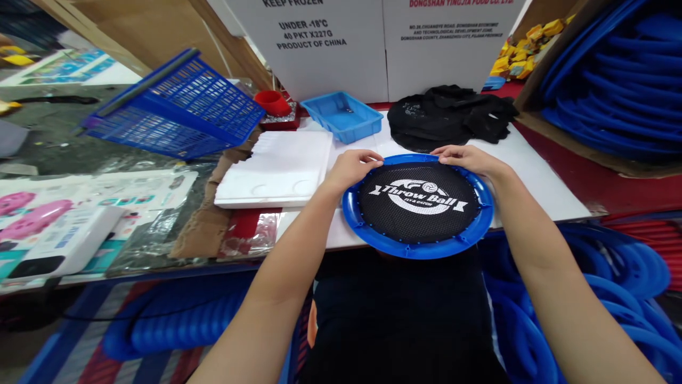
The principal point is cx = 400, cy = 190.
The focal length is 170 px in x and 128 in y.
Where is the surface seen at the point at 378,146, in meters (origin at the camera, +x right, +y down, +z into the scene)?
(-0.056, -0.153, 0.447)

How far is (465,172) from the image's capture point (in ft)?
1.28

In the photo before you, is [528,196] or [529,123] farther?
[529,123]

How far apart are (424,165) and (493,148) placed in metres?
0.22

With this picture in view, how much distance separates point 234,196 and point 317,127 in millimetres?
304

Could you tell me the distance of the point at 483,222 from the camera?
1.056 ft

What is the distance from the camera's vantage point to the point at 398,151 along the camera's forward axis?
0.44m

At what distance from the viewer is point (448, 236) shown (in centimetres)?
30.3

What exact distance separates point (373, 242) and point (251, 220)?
253 mm

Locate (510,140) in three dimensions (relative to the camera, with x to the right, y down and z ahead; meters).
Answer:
(0.300, -0.178, 0.466)

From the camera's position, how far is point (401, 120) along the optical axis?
1.623 feet

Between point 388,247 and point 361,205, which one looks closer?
point 388,247

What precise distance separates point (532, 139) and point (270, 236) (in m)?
0.69

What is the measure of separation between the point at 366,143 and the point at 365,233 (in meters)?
0.30

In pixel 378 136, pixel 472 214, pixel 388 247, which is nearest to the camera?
pixel 388 247

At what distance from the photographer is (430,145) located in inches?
17.28

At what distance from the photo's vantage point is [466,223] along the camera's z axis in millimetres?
317

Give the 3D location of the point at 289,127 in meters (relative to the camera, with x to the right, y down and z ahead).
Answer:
(-0.299, -0.227, 0.468)

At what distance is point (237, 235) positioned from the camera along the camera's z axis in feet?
1.06

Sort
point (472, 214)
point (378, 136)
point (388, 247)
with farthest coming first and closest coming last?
point (378, 136) → point (472, 214) → point (388, 247)

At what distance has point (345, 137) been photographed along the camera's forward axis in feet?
1.39

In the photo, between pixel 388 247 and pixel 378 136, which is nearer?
pixel 388 247

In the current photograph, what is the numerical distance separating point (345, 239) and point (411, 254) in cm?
12.7
